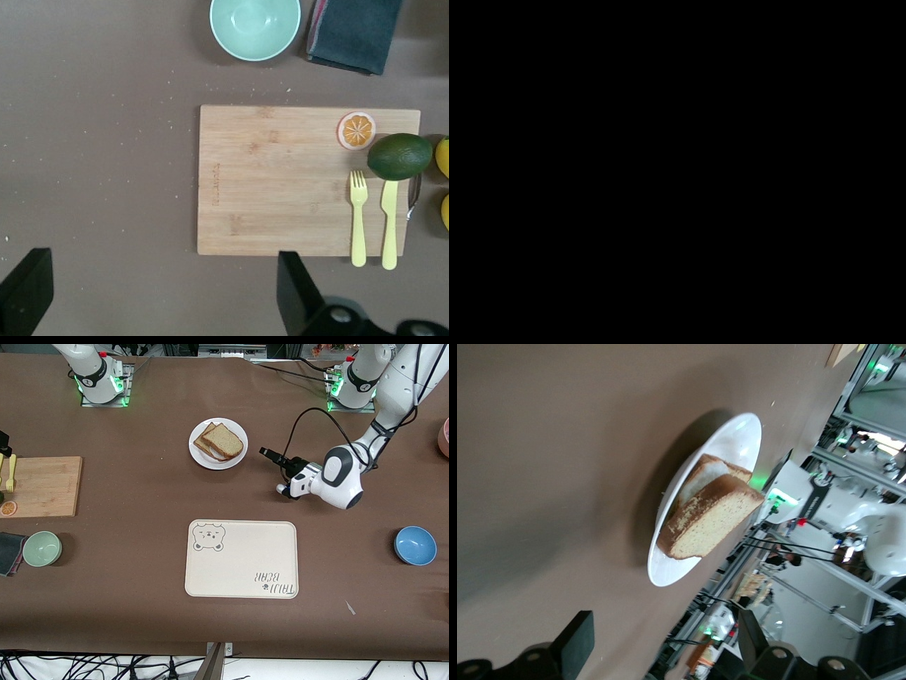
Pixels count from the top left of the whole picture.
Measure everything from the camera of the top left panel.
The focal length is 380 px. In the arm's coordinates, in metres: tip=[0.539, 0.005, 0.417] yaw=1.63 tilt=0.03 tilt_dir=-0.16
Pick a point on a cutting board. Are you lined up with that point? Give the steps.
Cutting board: pixel (270, 177)
Spot straight below the gripper: (185, 120)
Offset right in the picture: about 0.128 m
Offset up in the picture: about -0.087 m
Picture right, in the arm's axes = (cos(yaw), sin(yaw)) = (cos(1.63), sin(1.63)) = (-0.059, 0.998)
Picture up, in the arm's axes = (-sin(yaw), cos(yaw)) = (-0.998, -0.059)
Move = offset right * picture right + offset up * picture up = 0.128 * (-0.059, 0.998) + (-0.087) * (-0.998, -0.059) = (0.079, 0.133) m
New position = tip + move = (0.539, 0.005) + (0.079, 0.133) = (0.618, 0.138) m
Length of the move = sqrt(0.079^2 + 0.133^2) = 0.155 m
Lined up (within 0.02 m)? 0.155 >= 0.02, so no
